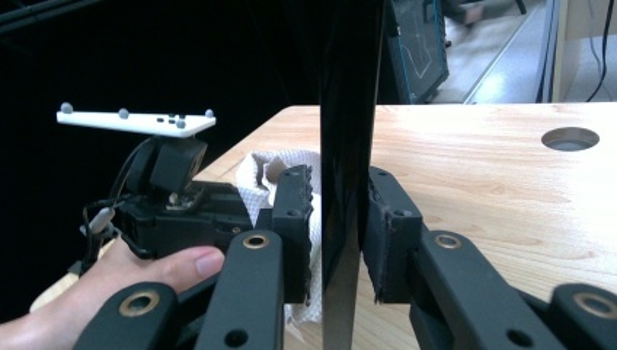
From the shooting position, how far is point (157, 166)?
190mm

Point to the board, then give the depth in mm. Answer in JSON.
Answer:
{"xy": [349, 146], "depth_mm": 76}

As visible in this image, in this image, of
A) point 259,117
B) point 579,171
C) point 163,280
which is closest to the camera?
point 163,280

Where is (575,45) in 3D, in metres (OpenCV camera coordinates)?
(1.099, -0.531, 1.283)

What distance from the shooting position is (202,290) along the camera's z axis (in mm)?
68

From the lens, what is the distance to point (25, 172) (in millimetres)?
895

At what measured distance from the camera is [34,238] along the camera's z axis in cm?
92.7

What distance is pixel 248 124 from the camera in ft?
4.648

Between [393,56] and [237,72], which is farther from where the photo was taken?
[393,56]

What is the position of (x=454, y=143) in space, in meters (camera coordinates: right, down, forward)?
(0.198, -0.043, 0.421)

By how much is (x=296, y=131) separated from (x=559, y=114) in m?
0.414

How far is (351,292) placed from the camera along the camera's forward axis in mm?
98

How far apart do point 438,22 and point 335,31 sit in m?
2.095

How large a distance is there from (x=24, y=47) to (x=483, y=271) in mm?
1197

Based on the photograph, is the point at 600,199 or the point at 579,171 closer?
the point at 600,199

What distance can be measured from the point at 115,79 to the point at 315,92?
3.071 ft

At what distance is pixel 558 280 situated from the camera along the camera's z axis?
0.236m

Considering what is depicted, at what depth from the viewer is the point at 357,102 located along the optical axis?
0.235 feet
